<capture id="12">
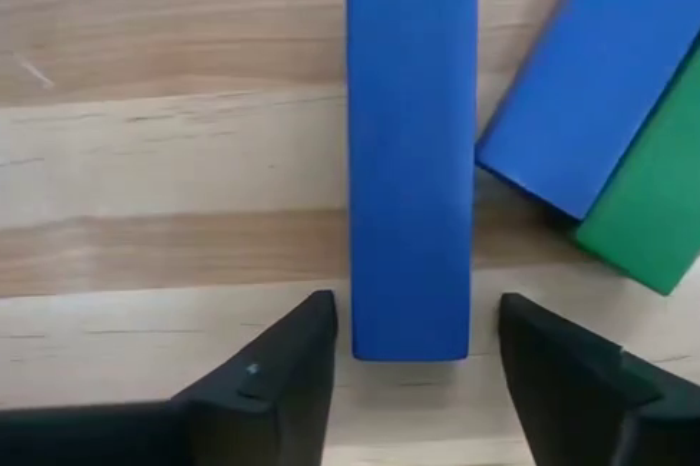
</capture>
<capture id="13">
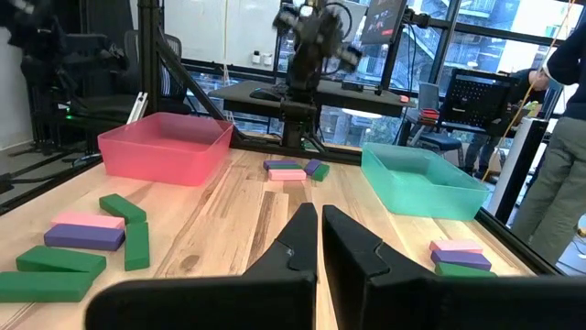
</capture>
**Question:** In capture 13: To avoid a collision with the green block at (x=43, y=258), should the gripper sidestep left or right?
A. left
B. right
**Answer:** B.

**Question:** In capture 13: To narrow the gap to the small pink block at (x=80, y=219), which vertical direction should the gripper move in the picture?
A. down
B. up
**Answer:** A.

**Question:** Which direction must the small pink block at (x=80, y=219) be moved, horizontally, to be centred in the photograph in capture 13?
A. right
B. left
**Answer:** A.

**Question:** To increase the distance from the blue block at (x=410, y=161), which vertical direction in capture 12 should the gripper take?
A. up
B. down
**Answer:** B.

